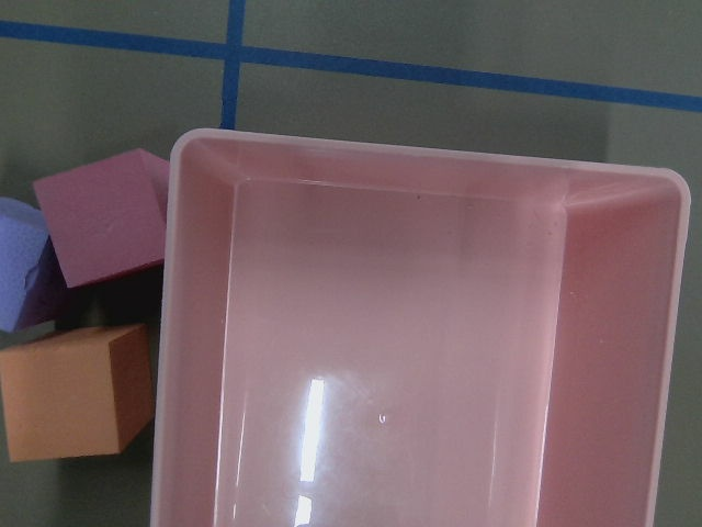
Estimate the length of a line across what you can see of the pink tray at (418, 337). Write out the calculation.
Real size ≈ 25.0 cm
Opposite edges: (164, 327), (670, 360)
Size in pixels = √((670 − 164)² + (360 − 327)²) = 507 px
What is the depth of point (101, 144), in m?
0.326
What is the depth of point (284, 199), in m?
0.332
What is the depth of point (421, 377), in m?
0.344
